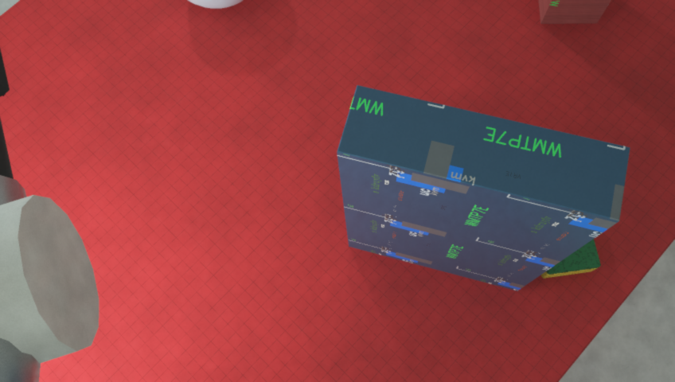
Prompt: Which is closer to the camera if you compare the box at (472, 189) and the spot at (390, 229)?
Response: The box at (472, 189)

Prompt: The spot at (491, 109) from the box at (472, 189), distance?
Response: 14.6 inches

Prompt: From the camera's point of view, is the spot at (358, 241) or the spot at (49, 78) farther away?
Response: The spot at (49, 78)

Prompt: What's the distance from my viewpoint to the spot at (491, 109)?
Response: 30.9 inches

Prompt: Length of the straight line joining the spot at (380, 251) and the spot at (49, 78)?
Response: 19.9 inches

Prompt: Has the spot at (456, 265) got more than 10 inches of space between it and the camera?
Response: Yes

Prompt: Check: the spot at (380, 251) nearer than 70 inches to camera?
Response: Yes

